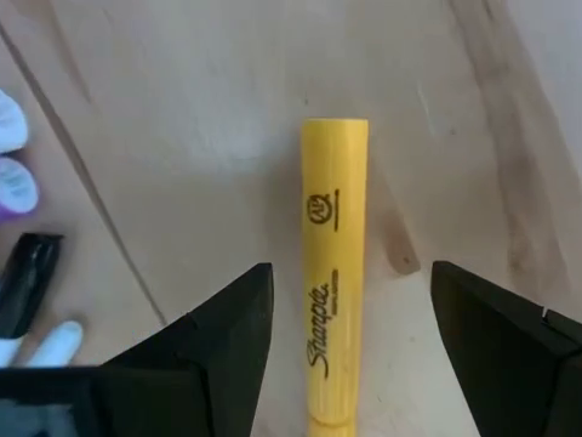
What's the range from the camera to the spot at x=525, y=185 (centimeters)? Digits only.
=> 11.6
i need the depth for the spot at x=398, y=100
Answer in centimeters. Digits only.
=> 11.4
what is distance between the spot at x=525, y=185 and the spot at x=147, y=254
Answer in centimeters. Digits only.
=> 12.2
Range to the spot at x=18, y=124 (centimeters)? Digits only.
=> 11.9
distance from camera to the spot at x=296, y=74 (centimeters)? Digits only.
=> 11.5
